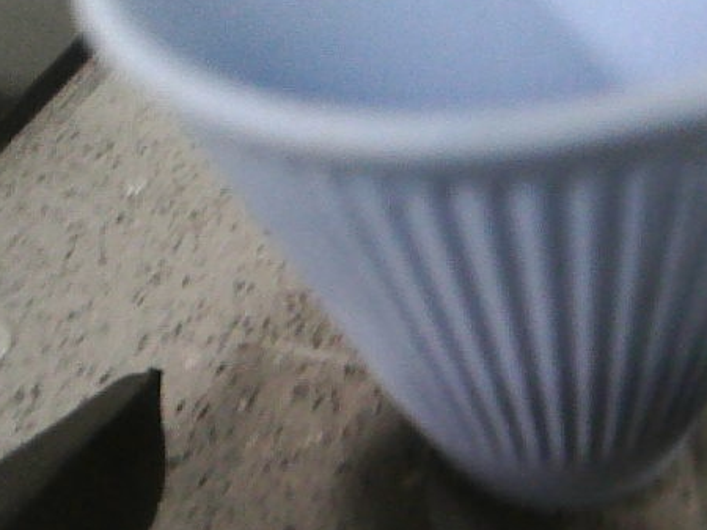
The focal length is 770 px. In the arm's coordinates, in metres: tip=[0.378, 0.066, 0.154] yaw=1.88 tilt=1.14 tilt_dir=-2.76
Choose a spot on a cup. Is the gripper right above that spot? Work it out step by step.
Cup: pixel (486, 14)
Where the gripper would land: (460, 437)
Error right in the image ≈ 0.014 m
Error up in the image ≈ 0.049 m
Image right, in the arm's axes = (cos(yaw), sin(yaw)) = (cos(1.88), sin(1.88)) = (-0.304, 0.953)
Image up, in the arm's axes = (-sin(yaw), cos(yaw)) = (-0.953, -0.304)
Move = error right × image right + error up × image up = 0.014 × (-0.304, 0.953) + 0.049 × (-0.953, -0.304) = (-0.051, -0.002) m
New position = tip + move = (0.378, 0.066) + (-0.051, -0.002) = (0.327, 0.064) m
Length of the move = √((-0.051)² + (-0.002)²) = 0.051 m
Lined up (within 0.02 m)? 0.051 ≥ 0.02, so no
